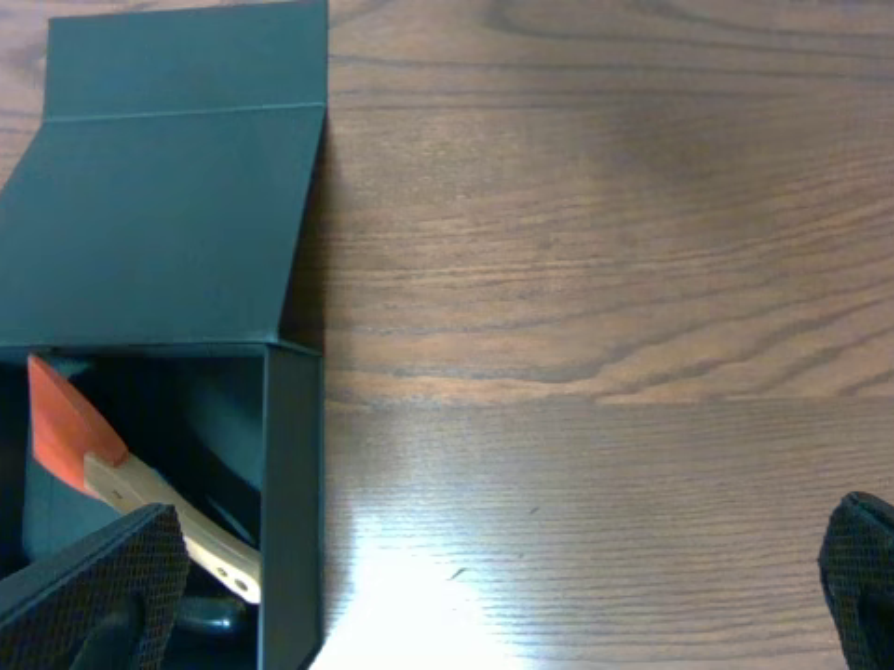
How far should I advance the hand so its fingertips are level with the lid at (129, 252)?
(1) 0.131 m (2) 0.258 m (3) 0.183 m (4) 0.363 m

(2)

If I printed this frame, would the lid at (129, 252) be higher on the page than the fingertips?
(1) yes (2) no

(1)

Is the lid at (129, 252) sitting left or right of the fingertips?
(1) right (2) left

(2)

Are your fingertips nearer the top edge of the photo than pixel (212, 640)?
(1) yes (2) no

(1)

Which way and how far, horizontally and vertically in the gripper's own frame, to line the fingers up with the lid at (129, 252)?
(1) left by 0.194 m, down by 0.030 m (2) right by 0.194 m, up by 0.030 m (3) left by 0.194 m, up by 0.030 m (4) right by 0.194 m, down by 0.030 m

(1)

